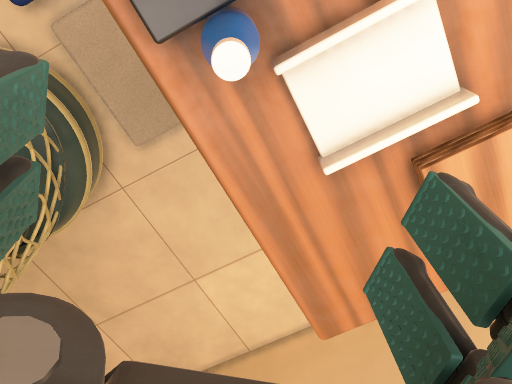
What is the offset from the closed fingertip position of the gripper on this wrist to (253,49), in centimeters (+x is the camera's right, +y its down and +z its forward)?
(0.5, -11.7, 20.9)

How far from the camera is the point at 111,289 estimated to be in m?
1.557

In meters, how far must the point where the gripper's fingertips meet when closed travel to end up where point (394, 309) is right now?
0.062

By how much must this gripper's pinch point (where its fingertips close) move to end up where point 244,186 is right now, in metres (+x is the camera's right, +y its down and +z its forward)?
(-0.006, -0.007, 0.352)

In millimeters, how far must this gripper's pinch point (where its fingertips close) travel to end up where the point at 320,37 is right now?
306

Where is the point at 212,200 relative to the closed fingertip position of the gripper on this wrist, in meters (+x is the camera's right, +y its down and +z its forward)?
(-0.140, 0.028, 1.273)

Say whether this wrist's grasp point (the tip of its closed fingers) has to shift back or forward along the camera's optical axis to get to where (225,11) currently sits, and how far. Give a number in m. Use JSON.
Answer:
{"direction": "forward", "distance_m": 0.218}

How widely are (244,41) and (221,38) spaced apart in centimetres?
1.8

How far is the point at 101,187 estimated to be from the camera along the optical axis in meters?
1.354

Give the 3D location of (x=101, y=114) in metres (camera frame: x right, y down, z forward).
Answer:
(-0.464, -0.233, 1.239)

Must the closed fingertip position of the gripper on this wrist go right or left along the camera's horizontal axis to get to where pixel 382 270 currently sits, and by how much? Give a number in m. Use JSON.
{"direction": "right", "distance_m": 0.050}

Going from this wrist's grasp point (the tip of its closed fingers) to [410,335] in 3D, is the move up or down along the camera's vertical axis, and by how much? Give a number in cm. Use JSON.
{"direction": "down", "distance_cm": 4.1}

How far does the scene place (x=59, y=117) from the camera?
106.7 cm

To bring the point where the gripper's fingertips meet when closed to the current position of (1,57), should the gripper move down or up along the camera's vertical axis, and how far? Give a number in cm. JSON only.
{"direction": "up", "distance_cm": 3.2}

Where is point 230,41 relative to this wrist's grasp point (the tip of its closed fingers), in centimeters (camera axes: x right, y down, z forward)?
(-1.0, -10.3, 15.3)

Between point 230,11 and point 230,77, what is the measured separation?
0.088m

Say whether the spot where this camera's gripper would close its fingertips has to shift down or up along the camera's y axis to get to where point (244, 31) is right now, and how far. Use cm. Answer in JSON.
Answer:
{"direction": "up", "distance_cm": 12.8}

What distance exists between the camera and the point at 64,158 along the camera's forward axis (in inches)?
42.08

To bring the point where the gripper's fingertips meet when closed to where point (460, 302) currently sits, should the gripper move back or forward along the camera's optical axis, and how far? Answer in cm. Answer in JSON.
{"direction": "back", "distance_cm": 2.5}
